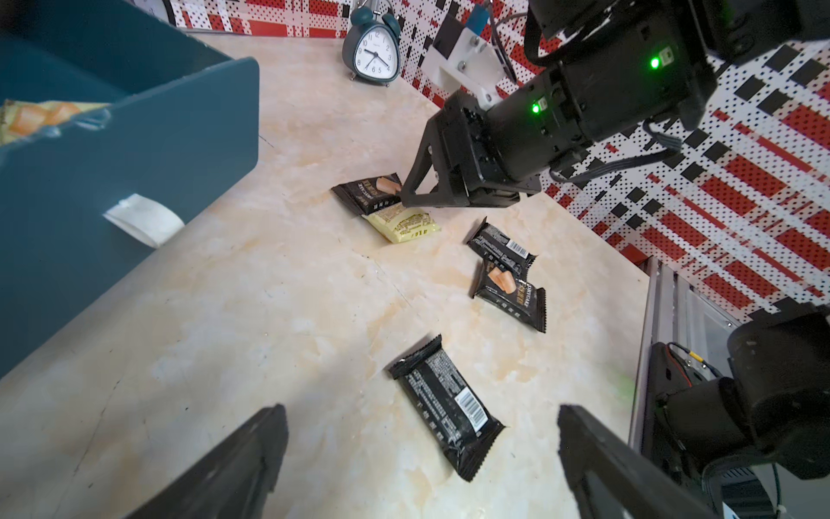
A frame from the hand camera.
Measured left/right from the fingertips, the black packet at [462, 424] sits 0.03 m right.
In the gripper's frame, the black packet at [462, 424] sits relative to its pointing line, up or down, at 0.11 m down.
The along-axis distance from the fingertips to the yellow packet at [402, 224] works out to 0.21 m.
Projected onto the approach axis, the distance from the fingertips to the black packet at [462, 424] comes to 0.08 m.
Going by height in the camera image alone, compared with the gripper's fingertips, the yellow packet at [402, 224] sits higher.
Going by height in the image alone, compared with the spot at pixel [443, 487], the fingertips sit higher.
